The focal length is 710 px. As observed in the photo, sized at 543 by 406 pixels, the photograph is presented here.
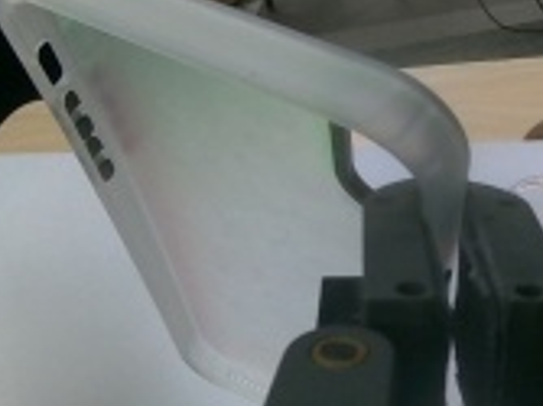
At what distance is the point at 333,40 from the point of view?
1922 millimetres

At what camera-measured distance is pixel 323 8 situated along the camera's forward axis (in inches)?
80.86

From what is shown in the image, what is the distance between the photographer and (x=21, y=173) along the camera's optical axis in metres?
0.586

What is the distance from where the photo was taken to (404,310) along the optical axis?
0.077m

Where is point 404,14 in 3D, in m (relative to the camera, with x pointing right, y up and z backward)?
(0.357, 0.503, -1.848)

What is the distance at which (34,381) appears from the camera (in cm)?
41.6

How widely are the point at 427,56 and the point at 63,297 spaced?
1.392 m

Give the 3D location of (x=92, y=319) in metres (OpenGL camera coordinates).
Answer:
(-0.101, -0.068, -0.430)

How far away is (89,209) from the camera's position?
0.511 metres

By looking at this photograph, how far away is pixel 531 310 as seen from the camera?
73 millimetres

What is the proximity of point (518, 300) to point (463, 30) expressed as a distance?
1.737 metres

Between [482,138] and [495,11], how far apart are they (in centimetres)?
139.3

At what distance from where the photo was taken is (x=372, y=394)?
64 mm

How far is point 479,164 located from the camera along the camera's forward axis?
0.378 metres

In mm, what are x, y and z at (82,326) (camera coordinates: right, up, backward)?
(-107, -72, -431)

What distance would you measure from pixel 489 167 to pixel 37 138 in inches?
17.05
